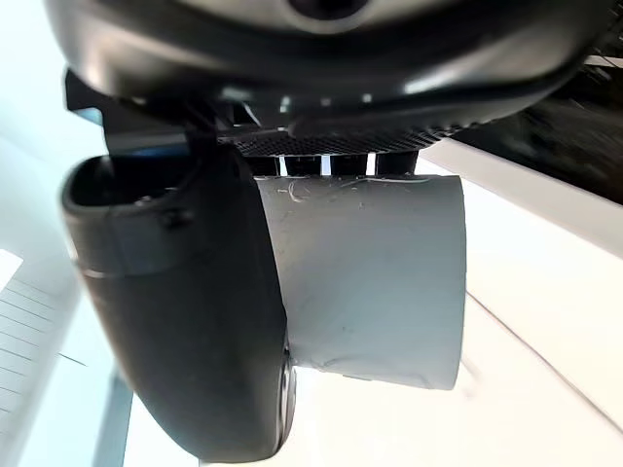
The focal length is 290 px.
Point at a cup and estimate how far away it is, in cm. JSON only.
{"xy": [375, 283], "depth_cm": 8.2}
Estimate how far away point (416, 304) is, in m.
0.082
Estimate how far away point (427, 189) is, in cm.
9.1
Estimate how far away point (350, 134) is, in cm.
6.9
